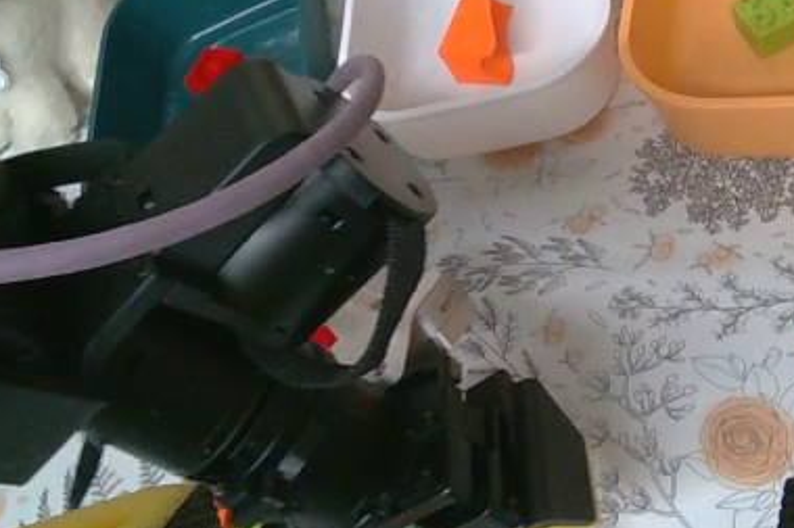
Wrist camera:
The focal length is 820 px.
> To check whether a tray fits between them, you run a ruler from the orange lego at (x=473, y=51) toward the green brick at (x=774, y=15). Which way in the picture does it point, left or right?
right
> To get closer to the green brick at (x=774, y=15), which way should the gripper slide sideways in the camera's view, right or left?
right
